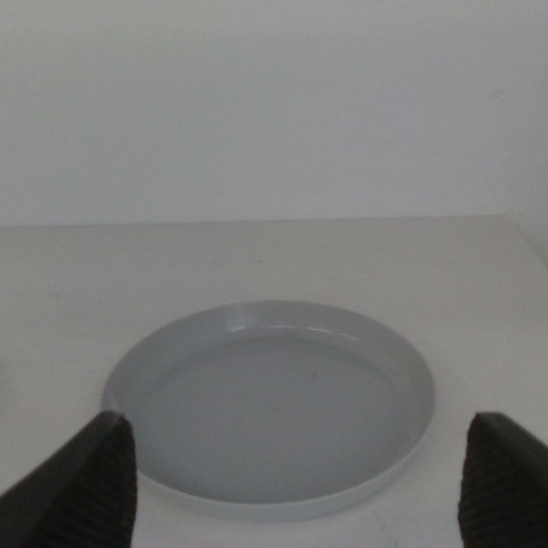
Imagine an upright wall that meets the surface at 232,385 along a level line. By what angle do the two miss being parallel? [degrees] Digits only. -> 90
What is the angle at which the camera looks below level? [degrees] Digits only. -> 26
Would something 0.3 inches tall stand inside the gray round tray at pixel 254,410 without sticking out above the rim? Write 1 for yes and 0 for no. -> 1
